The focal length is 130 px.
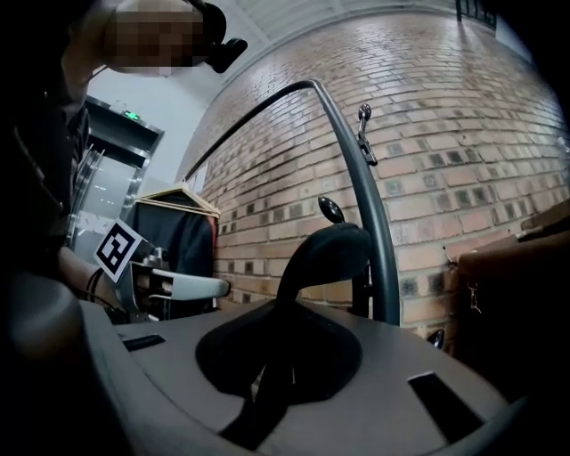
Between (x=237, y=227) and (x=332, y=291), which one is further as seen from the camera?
(x=237, y=227)

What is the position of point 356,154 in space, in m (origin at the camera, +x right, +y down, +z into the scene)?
(0.083, -0.084, 0.136)

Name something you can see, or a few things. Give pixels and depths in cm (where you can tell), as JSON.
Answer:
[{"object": "rack pole", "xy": [357, 179], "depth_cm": 13.1}, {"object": "wooden hanger", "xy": [201, 205]}, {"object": "black bag strap", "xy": [326, 254]}]

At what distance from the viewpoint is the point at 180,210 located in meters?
0.592

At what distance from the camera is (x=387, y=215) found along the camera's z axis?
29.9 centimetres

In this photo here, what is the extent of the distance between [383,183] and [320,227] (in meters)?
0.223

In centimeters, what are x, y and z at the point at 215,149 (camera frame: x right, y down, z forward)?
(-30.3, -33.5, 50.1)

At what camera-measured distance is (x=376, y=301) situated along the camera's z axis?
4.26 inches

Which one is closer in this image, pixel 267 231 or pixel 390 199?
pixel 390 199

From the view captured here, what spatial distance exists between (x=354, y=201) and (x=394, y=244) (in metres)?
0.156

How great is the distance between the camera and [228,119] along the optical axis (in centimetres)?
111.8

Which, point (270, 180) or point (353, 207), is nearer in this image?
point (353, 207)

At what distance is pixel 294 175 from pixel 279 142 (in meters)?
0.230

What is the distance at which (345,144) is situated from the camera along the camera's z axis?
149mm

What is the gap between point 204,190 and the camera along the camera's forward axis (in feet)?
3.064

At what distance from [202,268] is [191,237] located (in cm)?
16.7

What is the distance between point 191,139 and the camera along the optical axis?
2126 millimetres

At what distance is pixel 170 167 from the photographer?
183.5 cm
